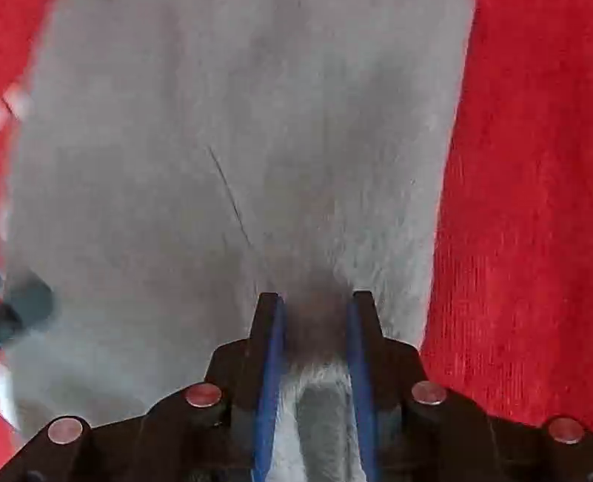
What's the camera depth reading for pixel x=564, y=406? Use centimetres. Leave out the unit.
13.5

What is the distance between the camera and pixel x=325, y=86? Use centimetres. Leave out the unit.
14.7

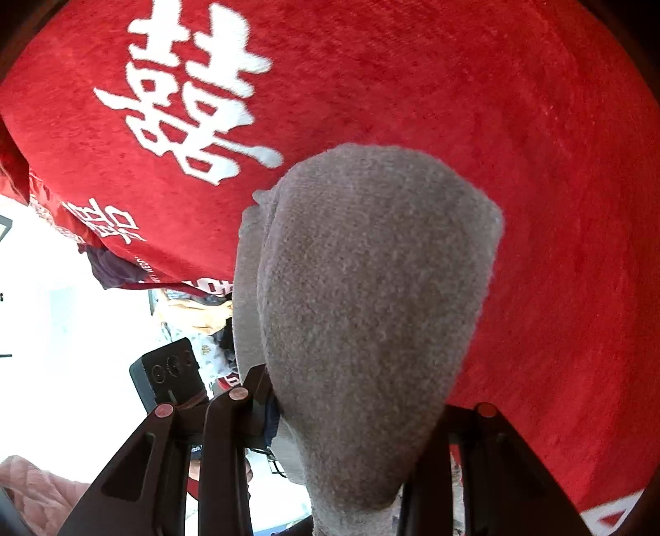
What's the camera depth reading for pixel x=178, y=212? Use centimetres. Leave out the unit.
32.3

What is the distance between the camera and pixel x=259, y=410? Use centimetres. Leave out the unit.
7.5

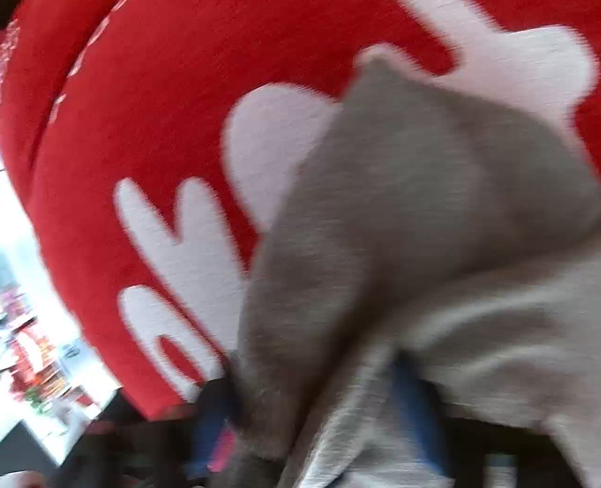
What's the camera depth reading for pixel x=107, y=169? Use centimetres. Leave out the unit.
13.7

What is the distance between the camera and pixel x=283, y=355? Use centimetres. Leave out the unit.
10.2

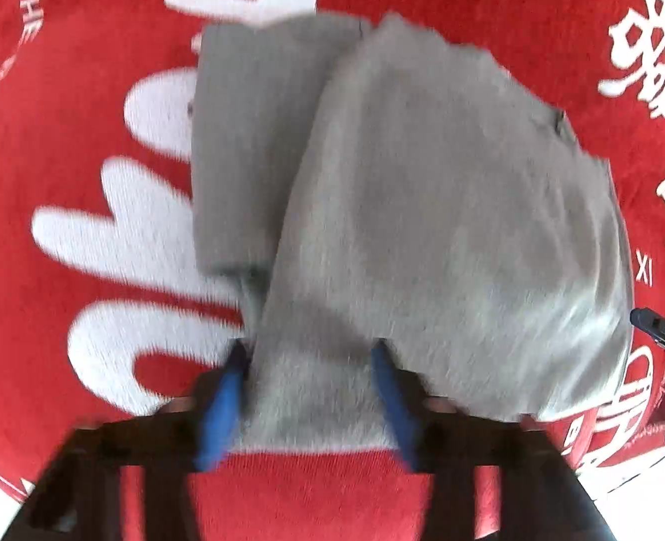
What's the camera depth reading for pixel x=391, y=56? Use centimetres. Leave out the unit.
15.8

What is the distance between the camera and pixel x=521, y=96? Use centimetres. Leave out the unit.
19.8

